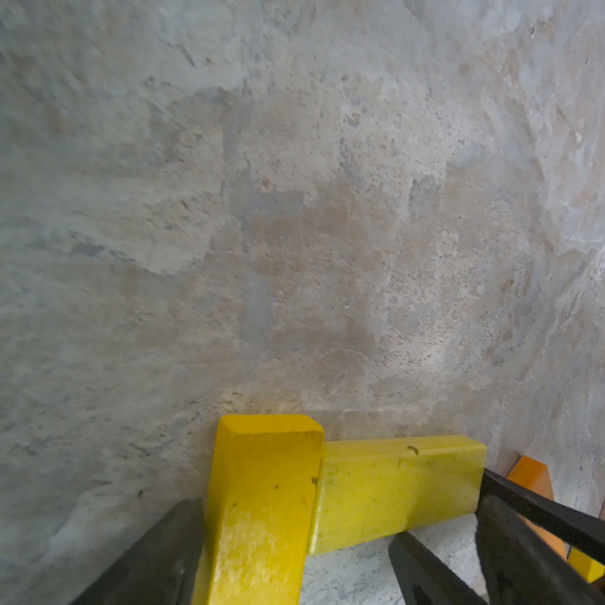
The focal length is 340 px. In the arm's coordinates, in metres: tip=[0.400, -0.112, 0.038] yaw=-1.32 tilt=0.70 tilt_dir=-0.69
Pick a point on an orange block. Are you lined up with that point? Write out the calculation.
Orange block: at (530, 473)
Going straight down, the gripper lands at: (331, 501)
Offset right in the picture ~ 0.132 m
Offset up in the picture ~ -0.036 m (measured parallel to the ground, though from here the point appears above the landing spot)
Picture right, in the arm's axes = (cos(yaw), sin(yaw)) = (cos(-1.32), sin(-1.32)) = (0.248, -0.969)
Picture up, in the arm's axes = (-sin(yaw), cos(yaw)) = (0.969, 0.248)
Move = offset right * picture right + offset up * picture up = 0.132 * (0.248, -0.969) + (-0.036) * (0.969, 0.248) = (-0.002, -0.137) m
Target = tip + move = (0.400, -0.112) + (-0.002, -0.137) = (0.398, -0.249) m
Length of the move = sqrt((-0.002)**2 + (-0.137)**2) = 0.137 m
Lined up (within 0.02 m)? 0.137 >= 0.02, so no
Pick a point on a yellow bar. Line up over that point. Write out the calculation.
Yellow bar: at (244, 536)
Going straight down, the gripper lands at: (331, 501)
Offset right in the picture ~ -0.026 m
Offset up in the picture ~ -0.001 m
Picture right, in the arm's axes = (cos(yaw), sin(yaw)) = (cos(-1.32), sin(-1.32)) = (0.248, -0.969)
Picture up, in the arm's axes = (-sin(yaw), cos(yaw)) = (0.969, 0.248)
Move = offset right * picture right + offset up * picture up = -0.026 * (0.248, -0.969) + (-0.001) * (0.969, 0.248) = (-0.007, 0.025) m
Target = tip + move = (0.400, -0.112) + (-0.007, 0.025) = (0.393, -0.087) m
Length of the move = sqrt((-0.007)**2 + 0.025**2) = 0.026 m
Already lined up (within 0.02 m)? 0.026 >= 0.02, so no
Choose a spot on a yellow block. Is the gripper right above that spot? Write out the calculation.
Yellow block: at (392, 486)
Going straight down, the gripper lands at: (331, 501)
Offset right in the picture ~ 0.022 m
Offset up in the picture ~ -0.003 m
Picture right, in the arm's axes = (cos(yaw), sin(yaw)) = (cos(-1.32), sin(-1.32)) = (0.248, -0.969)
Picture up, in the arm's axes = (-sin(yaw), cos(yaw)) = (0.969, 0.248)
Move = offset right * picture right + offset up * picture up = 0.022 * (0.248, -0.969) + (-0.003) * (0.969, 0.248) = (0.003, -0.022) m
Target = tip + move = (0.400, -0.112) + (0.003, -0.022) = (0.403, -0.134) m
Length of the move = sqrt(0.003**2 + (-0.022)**2) = 0.022 m
Lined up (within 0.02 m)? 0.022 >= 0.02, so no
